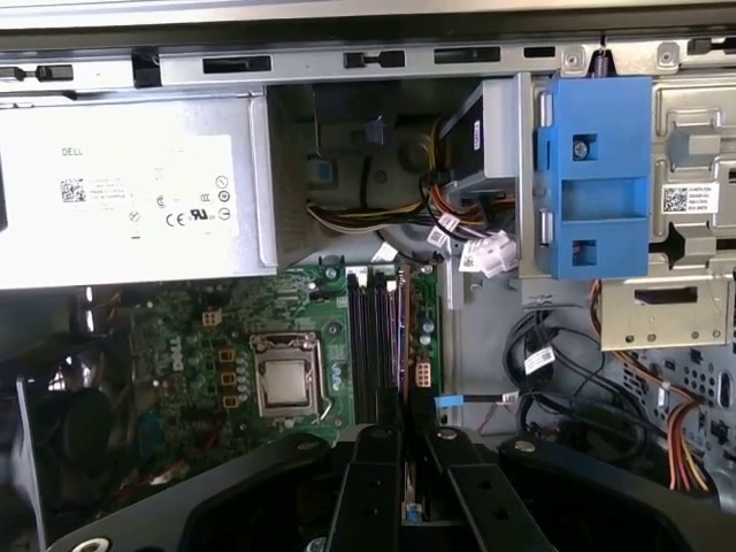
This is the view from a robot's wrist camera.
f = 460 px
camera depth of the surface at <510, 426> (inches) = 14.9
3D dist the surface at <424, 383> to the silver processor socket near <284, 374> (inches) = 4.2
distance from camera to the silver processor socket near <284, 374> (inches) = 13.7
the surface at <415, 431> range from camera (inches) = 5.1
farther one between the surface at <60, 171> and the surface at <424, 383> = surface at <424, 383>
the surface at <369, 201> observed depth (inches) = 13.6
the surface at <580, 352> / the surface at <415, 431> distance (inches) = 11.3
